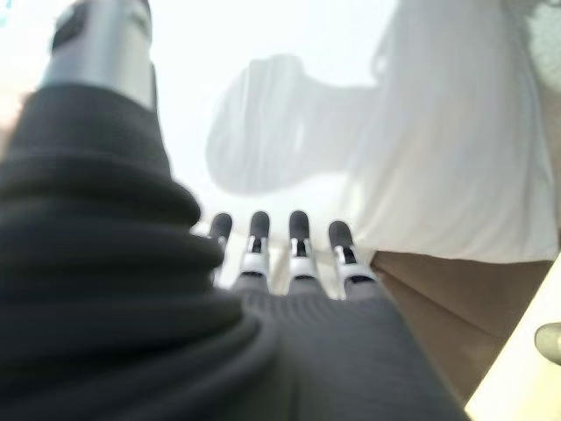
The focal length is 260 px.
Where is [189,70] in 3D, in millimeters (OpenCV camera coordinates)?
(-77, -163, 301)

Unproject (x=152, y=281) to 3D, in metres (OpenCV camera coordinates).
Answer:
(-0.022, 0.014, 0.055)

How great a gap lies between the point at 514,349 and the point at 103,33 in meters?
0.59

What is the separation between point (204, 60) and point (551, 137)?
1.111ft

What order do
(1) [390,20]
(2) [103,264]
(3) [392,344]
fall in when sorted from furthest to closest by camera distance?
(1) [390,20] > (3) [392,344] > (2) [103,264]

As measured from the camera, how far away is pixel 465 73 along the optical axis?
0.19 meters

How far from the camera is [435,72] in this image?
0.643 ft

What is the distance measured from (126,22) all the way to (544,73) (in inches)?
12.77

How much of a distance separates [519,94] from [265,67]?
0.678ft

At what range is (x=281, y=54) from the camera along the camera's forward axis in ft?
0.79

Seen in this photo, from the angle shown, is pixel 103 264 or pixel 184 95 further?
pixel 184 95

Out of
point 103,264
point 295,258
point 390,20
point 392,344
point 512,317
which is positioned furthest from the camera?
point 512,317

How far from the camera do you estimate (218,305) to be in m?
0.06

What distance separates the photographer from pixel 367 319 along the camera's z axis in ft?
0.27

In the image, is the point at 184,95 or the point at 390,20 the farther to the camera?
the point at 184,95

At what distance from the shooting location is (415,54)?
0.644 ft

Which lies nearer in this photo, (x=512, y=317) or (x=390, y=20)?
(x=390, y=20)

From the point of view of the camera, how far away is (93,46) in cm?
6.1

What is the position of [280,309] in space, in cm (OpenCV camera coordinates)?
(0.8, 3.1, 8.3)

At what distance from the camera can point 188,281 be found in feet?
0.20

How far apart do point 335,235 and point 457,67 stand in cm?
16.7

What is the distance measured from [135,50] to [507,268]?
0.39 meters

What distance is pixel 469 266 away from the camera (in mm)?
293
